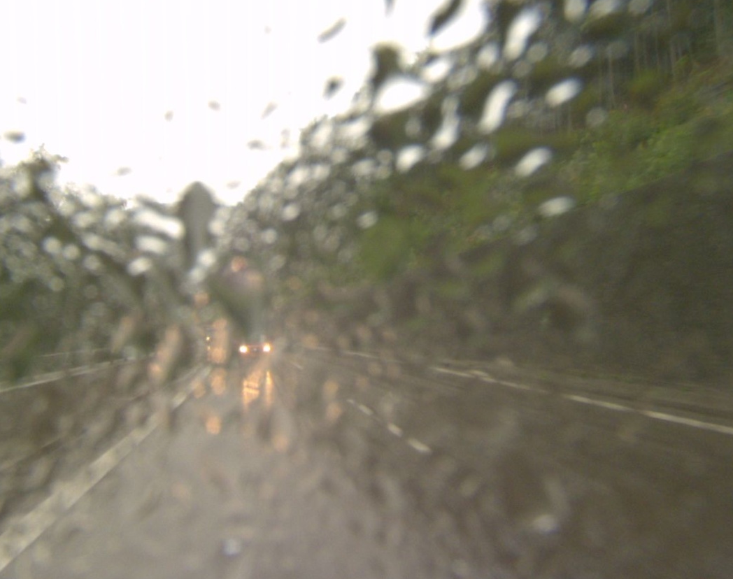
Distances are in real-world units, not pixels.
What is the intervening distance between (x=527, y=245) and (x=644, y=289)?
7292 mm

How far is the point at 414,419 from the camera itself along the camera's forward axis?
11614 millimetres

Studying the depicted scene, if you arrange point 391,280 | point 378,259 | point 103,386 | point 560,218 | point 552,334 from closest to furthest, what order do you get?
point 103,386, point 552,334, point 560,218, point 391,280, point 378,259

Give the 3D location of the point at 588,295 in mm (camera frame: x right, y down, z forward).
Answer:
(5273, 225, 17057)

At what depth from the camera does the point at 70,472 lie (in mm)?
7146

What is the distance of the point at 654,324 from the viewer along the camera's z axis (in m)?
14.1

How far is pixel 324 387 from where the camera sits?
59.8 feet

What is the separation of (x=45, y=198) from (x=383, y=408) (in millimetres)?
44485

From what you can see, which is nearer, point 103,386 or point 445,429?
point 445,429

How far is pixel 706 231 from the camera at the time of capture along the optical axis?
44.5 feet

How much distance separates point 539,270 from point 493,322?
288 cm

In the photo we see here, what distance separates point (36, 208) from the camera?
46.1 metres

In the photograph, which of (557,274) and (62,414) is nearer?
(62,414)

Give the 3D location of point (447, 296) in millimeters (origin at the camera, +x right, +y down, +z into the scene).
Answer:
(3166, 365, 28624)

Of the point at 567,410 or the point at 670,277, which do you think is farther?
the point at 670,277

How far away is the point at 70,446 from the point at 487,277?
18259mm

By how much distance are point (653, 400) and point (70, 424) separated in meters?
10.7

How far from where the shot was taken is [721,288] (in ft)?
41.2

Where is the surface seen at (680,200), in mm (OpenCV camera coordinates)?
(6322, -1787, 14918)

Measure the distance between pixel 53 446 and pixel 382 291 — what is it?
34.4 metres

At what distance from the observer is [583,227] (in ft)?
61.1

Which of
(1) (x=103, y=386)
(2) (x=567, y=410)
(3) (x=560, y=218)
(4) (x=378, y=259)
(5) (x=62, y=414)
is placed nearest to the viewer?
(5) (x=62, y=414)

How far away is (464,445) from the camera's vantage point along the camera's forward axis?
9.27m
